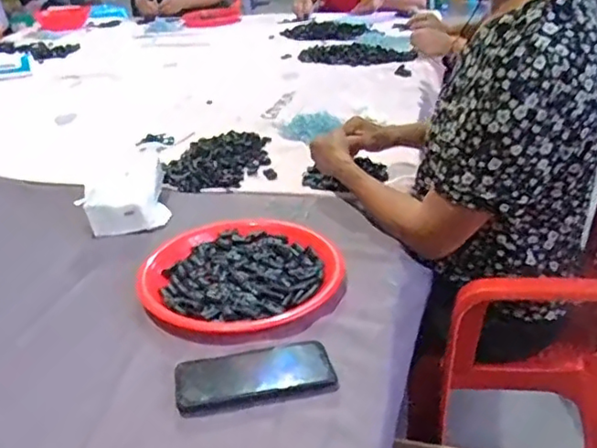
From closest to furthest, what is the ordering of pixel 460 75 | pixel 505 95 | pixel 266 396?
1. pixel 266 396
2. pixel 505 95
3. pixel 460 75

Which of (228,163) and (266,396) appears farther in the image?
(228,163)

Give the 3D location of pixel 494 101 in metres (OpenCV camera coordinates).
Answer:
(0.225, -0.141, 0.714)

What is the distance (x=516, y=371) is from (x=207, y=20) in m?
2.303

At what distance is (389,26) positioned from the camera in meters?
2.327

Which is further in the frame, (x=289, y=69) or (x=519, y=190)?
(x=289, y=69)

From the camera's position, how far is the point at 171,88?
175.1cm

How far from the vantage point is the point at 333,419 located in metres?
0.589

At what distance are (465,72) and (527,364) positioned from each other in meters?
0.451

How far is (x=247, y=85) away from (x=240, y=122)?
0.288 meters

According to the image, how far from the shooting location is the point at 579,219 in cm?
86.2

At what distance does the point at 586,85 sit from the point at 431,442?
0.575 m

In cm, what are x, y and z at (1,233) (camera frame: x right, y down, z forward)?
(-46.8, 1.5, 95.3)

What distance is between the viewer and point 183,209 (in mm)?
1067

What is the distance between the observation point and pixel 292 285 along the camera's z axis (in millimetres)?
778

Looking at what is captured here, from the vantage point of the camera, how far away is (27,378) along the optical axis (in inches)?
26.34

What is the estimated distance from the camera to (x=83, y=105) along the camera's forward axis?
1.514 meters

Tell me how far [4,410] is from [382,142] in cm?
73.4

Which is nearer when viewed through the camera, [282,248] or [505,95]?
[505,95]

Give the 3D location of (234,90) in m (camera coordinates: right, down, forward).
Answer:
(-0.174, -0.364, 1.664)

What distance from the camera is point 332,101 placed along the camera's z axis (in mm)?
1577

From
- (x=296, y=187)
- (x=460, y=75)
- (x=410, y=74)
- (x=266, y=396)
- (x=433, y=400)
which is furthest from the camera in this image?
(x=410, y=74)

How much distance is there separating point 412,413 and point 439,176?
43.3 centimetres
